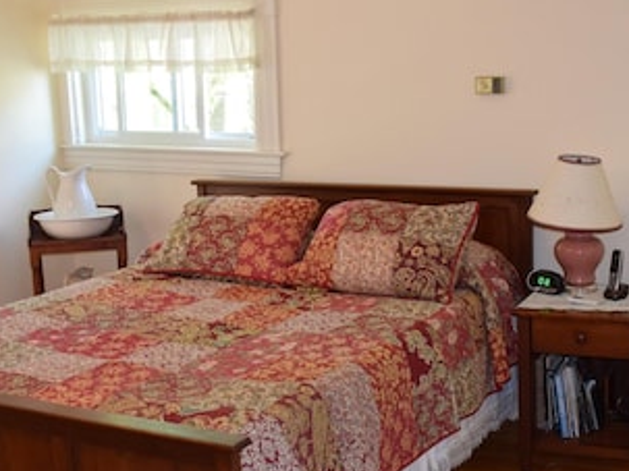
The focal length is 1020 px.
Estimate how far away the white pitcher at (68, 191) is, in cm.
459.8
